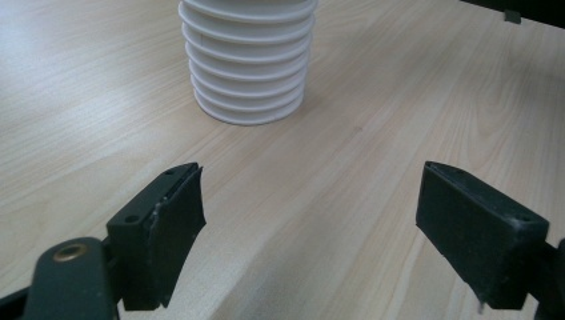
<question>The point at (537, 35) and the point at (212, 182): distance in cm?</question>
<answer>Somewhere around 47.3 cm.</answer>
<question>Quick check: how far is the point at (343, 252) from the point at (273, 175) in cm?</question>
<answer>About 6.1 cm, straight-line.</answer>
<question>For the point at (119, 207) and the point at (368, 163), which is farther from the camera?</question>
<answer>the point at (368, 163)</answer>
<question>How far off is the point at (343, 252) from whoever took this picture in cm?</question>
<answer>I'd say 15.0 cm.</answer>
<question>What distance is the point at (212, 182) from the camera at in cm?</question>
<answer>Its depth is about 17.2 cm.</answer>
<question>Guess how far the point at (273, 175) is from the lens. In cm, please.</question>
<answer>18.0 cm from the camera.</answer>
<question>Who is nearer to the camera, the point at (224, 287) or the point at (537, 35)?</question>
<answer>The point at (224, 287), by the look of it.</answer>
